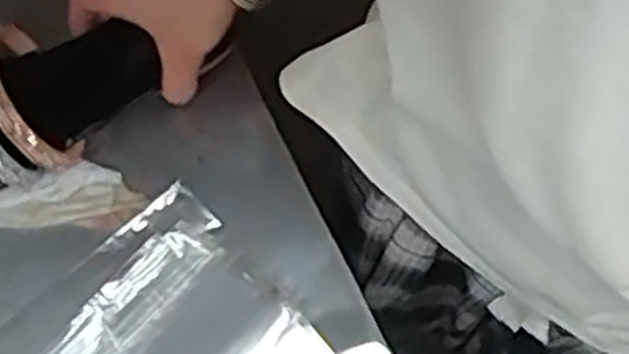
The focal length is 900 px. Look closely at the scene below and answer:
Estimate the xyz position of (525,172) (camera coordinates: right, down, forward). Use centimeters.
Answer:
(7.9, -0.2, 35.2)

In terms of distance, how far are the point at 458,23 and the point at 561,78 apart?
1.55 inches

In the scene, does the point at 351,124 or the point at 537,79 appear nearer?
the point at 537,79

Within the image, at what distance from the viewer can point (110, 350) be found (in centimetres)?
51.6

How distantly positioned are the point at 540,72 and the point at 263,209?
27.2 centimetres

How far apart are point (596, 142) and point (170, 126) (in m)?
0.314

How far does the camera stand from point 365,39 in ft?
1.503

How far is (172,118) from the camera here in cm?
56.8

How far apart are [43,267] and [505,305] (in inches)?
10.69

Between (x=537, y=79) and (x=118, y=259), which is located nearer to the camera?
(x=537, y=79)

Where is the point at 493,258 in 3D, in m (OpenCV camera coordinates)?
(0.091, 0.041, 0.477)

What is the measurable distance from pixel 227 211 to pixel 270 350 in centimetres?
8.6

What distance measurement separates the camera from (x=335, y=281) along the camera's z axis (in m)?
0.542

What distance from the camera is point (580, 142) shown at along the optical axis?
0.320 m

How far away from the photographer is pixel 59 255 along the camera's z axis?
52.8 centimetres

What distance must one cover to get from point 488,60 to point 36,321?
0.322 metres

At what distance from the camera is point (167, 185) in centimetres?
54.9

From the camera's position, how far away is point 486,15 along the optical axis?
0.299 m

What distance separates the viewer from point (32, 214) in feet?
1.755

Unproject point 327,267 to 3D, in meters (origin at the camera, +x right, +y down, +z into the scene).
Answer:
(0.007, 0.053, 0.543)
